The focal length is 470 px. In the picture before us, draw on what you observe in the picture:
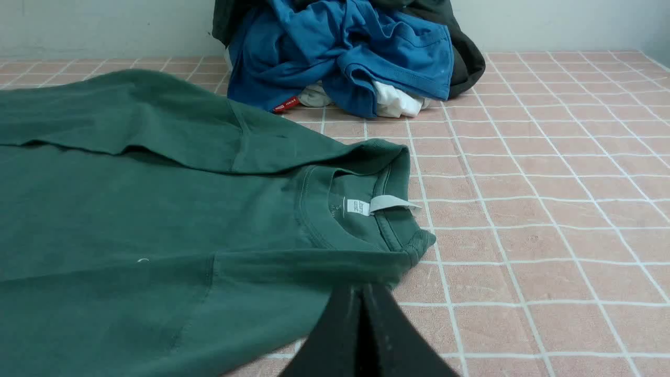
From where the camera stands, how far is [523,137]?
0.491 m

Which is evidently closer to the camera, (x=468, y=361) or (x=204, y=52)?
(x=468, y=361)

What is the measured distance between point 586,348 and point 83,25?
757 millimetres

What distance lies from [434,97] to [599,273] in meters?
0.271

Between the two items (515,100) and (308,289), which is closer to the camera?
(308,289)

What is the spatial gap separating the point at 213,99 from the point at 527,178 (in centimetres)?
33.8

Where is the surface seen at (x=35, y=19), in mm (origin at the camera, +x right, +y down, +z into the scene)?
(-454, -261, 697)

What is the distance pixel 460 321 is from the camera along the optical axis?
0.293 m

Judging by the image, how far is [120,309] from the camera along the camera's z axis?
30.5 centimetres

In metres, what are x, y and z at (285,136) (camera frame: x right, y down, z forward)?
(-0.061, -0.061, 0.479)

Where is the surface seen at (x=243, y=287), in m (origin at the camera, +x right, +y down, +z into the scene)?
(-0.068, 0.060, 0.319)

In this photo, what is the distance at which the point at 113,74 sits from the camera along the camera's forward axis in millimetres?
603

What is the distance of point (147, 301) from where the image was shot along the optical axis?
12.17 inches

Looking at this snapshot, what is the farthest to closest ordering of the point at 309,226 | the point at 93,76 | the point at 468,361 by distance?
the point at 93,76
the point at 309,226
the point at 468,361

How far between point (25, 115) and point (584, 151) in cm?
57.7

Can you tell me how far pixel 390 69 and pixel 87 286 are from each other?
347mm

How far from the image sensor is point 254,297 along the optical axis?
0.311 meters

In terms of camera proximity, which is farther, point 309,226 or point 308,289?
point 309,226

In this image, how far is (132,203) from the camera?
0.399 metres

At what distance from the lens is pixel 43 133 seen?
48.9 centimetres

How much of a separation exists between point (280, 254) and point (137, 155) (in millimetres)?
218

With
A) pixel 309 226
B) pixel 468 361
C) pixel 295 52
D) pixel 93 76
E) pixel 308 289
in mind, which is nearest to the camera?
pixel 468 361

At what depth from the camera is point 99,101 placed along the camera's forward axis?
0.546 meters
